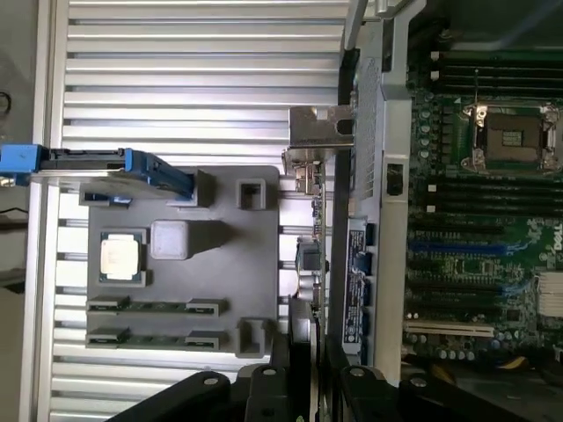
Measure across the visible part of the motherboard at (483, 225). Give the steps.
Physical span ≈ 31.3 cm
Endpoints: (483, 53), (483, 360)
Span in pixels = 360 - 53 = 307 px
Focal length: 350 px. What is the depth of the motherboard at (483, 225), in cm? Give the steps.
Distance = focal length × physical span / span in pixels = 350 × 31.3 / 307 = 35.7 cm
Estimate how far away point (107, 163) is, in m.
0.236
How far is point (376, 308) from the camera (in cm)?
20.8
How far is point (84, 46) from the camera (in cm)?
40.7
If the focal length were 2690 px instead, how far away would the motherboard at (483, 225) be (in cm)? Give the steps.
Distance = focal length × physical span / span in pixels = 2690 × 31.3 / 307 = 274.3 cm
